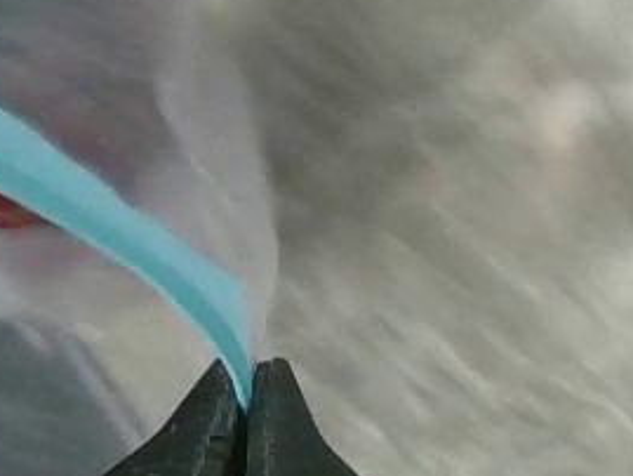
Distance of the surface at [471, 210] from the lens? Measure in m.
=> ~0.326 m
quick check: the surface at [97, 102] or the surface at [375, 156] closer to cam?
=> the surface at [375, 156]
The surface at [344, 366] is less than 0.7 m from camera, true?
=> yes
